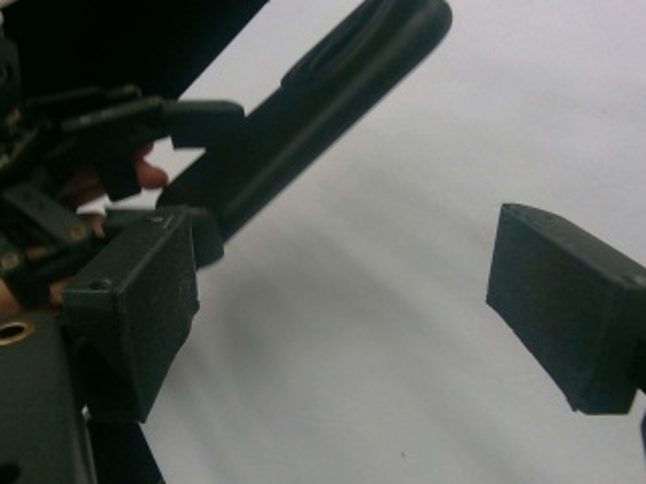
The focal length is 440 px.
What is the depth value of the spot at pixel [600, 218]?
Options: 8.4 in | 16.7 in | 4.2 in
8.4 in
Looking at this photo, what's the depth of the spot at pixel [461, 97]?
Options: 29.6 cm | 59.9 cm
29.6 cm
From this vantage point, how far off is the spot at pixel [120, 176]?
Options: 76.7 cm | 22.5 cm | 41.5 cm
22.5 cm
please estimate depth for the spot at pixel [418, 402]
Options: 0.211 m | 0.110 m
0.211 m
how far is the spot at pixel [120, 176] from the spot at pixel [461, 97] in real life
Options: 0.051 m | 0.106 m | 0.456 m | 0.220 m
0.220 m
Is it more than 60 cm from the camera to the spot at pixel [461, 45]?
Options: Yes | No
No
